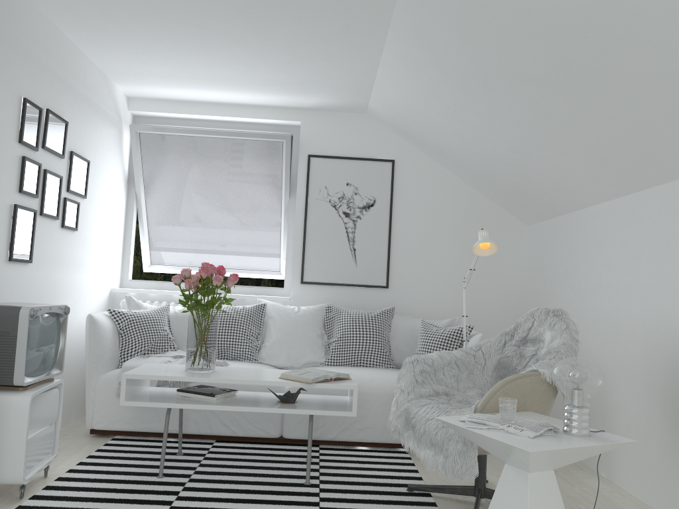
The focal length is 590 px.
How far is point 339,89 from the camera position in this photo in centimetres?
436

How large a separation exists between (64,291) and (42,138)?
101cm

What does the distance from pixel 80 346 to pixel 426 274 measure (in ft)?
8.81

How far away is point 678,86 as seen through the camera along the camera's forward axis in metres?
2.27

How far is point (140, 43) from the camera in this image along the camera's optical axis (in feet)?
12.2

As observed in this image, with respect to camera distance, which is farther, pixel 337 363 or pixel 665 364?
pixel 337 363

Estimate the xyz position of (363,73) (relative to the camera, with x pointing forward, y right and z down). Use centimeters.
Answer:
(402, 16, -124)

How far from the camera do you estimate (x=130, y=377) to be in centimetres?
299

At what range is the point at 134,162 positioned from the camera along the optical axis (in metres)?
4.85

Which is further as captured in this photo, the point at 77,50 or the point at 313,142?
the point at 313,142

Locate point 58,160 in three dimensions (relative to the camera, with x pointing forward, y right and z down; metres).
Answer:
(3.65, -1.74, -0.59)

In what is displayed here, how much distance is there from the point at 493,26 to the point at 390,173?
225 cm

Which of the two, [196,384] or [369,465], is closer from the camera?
[369,465]

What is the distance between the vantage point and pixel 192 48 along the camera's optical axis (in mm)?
3757

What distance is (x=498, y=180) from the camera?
4.39m

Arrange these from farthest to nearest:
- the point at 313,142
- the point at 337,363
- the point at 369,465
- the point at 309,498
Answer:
the point at 313,142, the point at 337,363, the point at 369,465, the point at 309,498

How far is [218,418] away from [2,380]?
141 cm

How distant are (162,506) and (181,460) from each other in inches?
26.9

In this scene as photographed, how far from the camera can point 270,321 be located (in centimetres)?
434

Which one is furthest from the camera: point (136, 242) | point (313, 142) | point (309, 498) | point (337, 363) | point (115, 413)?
point (136, 242)

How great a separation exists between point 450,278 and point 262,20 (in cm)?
256

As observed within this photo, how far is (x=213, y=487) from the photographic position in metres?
2.87

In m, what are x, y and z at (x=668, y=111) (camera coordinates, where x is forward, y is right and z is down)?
(2.45, 1.37, -0.60)
